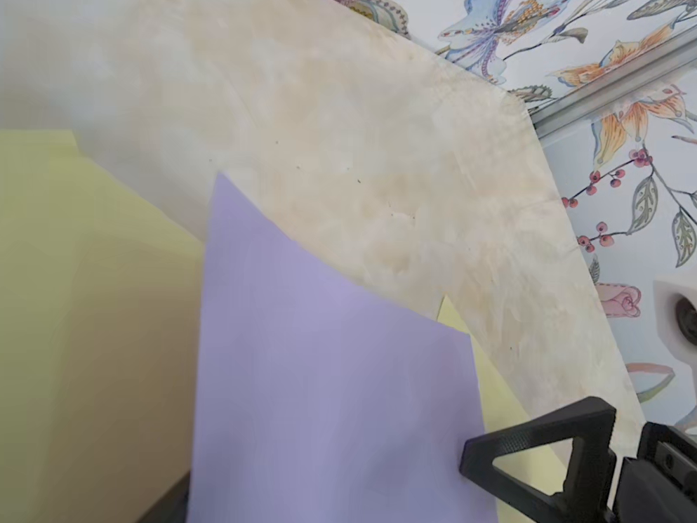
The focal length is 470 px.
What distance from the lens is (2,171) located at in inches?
4.95

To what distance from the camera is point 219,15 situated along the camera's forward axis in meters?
0.198

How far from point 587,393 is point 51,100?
1.349ft

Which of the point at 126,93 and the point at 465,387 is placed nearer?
the point at 126,93

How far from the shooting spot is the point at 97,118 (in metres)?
0.147

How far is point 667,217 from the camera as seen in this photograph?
55.5cm

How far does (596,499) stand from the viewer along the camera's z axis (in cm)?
21.2

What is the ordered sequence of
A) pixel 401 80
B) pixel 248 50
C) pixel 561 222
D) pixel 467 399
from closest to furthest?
pixel 248 50 < pixel 467 399 < pixel 401 80 < pixel 561 222

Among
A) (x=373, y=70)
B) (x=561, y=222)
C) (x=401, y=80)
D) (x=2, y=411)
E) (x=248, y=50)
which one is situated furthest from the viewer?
(x=561, y=222)

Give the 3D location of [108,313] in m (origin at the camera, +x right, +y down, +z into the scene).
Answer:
(-0.059, 0.012, 0.133)

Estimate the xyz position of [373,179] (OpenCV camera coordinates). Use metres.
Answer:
(0.015, -0.041, 0.246)

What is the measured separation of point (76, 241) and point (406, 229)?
0.158m

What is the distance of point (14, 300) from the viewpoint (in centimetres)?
12.0

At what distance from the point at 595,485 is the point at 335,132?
20.0 centimetres

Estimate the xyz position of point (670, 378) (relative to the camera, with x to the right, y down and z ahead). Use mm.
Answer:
(427, 145, 574)

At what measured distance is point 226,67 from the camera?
19.2 centimetres

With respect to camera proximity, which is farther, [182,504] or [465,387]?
[465,387]

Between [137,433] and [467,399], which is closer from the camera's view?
[137,433]

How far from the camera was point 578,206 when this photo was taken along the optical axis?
2.050 feet

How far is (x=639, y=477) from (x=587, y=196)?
0.613 meters

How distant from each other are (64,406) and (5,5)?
100mm

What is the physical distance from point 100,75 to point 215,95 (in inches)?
1.57

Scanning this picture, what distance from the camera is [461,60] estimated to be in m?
0.405
